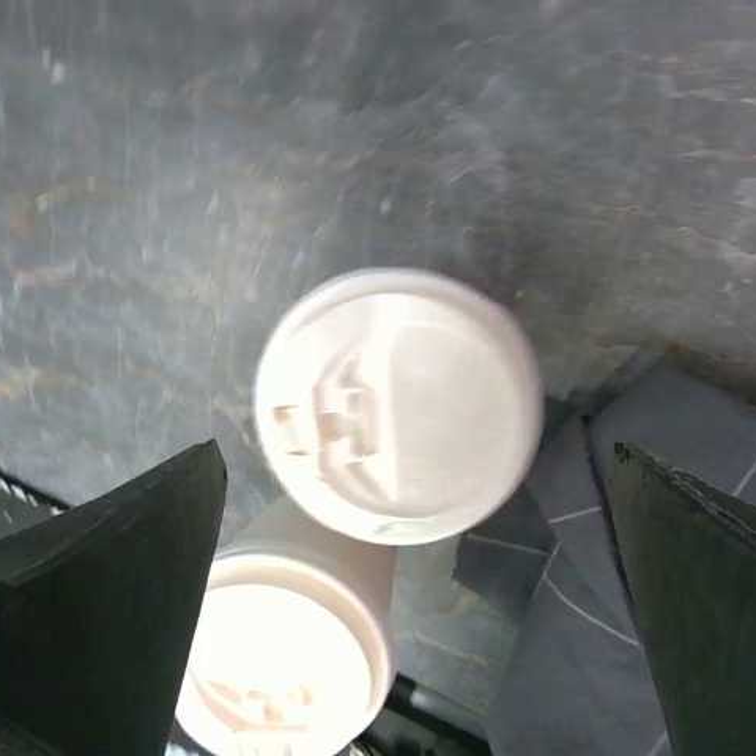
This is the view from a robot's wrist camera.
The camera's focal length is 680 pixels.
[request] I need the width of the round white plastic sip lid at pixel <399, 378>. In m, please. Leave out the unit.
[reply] 0.087
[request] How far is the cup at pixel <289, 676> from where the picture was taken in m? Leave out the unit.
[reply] 0.245
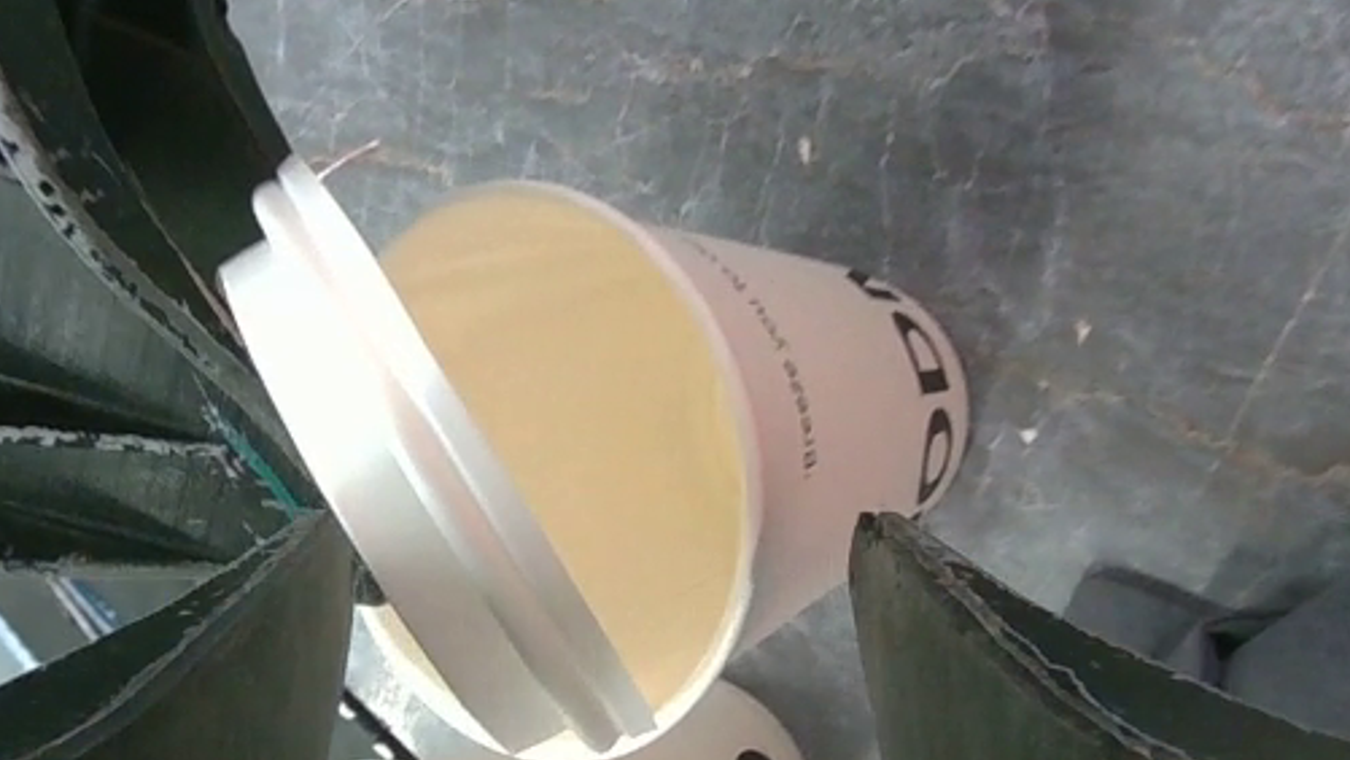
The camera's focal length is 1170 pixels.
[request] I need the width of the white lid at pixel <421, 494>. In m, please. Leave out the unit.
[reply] 0.018
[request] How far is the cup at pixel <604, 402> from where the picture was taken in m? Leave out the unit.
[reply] 0.157
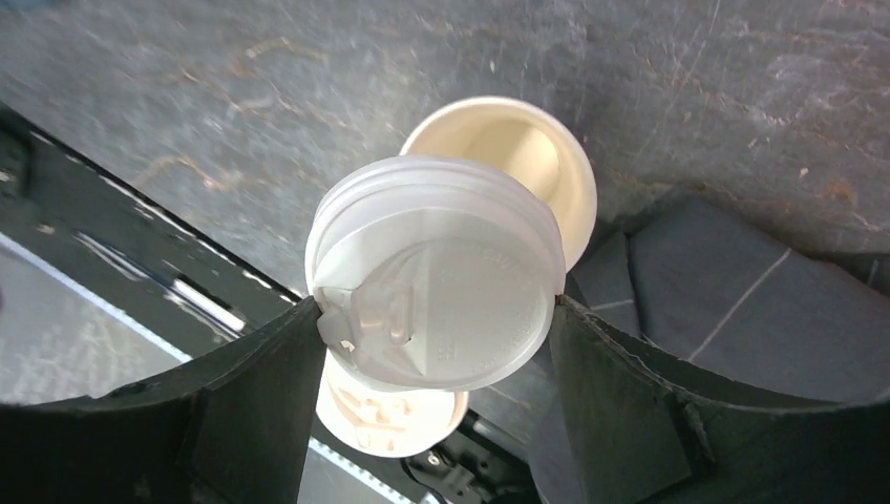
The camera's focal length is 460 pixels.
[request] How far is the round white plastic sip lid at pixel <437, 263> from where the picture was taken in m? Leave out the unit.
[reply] 0.131
